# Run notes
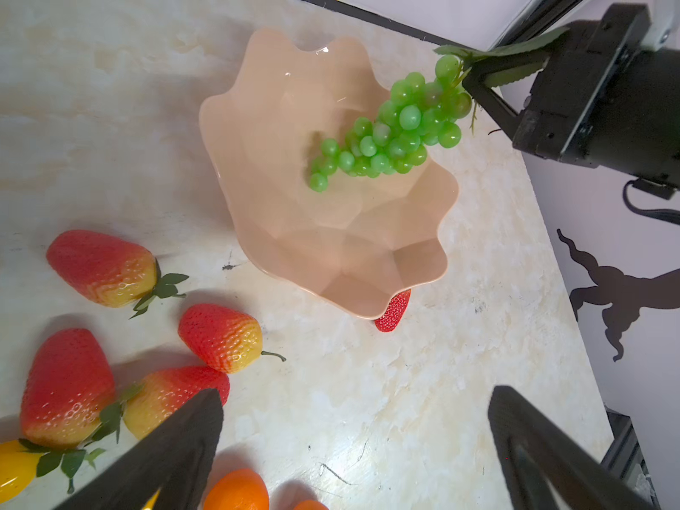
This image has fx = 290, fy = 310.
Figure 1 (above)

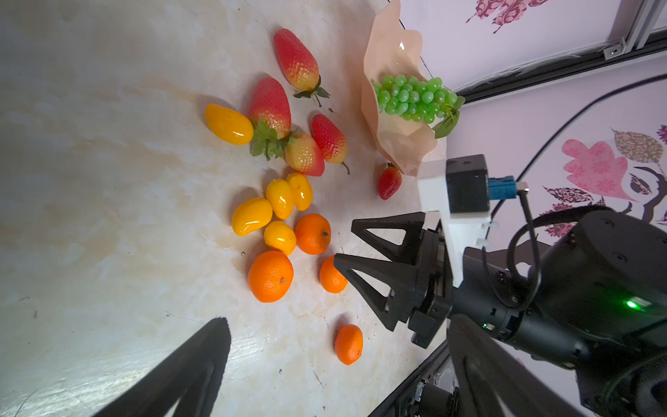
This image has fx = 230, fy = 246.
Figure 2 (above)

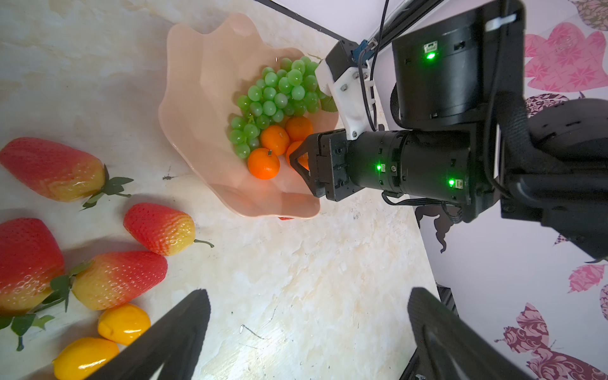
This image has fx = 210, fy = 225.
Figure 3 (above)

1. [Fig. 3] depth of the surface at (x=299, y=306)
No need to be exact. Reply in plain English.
It's about 297mm away.
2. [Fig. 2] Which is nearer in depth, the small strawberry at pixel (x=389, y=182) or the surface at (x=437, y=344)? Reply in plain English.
It's the small strawberry at pixel (x=389, y=182).
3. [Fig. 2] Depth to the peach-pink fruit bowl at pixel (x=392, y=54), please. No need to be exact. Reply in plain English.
Around 410mm.
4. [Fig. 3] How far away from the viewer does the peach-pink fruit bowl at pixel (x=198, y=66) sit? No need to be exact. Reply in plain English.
About 251mm from the camera.
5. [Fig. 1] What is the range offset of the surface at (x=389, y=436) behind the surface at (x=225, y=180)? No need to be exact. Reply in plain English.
I'd say 84mm.
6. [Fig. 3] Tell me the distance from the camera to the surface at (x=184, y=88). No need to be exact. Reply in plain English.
It's roughly 231mm from the lens.
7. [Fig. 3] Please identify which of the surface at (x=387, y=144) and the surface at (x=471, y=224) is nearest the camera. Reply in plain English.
It looks like the surface at (x=387, y=144) is nearer.
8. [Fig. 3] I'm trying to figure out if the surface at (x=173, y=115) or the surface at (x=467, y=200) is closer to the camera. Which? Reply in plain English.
Looks like the surface at (x=467, y=200).
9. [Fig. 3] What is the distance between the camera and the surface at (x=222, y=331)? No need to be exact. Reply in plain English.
229mm, roughly.
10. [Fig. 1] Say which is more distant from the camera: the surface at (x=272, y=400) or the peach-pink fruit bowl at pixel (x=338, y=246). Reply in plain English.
The peach-pink fruit bowl at pixel (x=338, y=246) is more distant.
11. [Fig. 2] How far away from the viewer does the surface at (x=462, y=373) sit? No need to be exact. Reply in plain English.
It's 85mm away.
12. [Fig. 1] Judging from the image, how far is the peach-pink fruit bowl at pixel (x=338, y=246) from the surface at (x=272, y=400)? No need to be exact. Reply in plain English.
About 140mm.
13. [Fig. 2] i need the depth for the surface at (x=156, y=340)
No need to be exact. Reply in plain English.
Approximately 161mm.
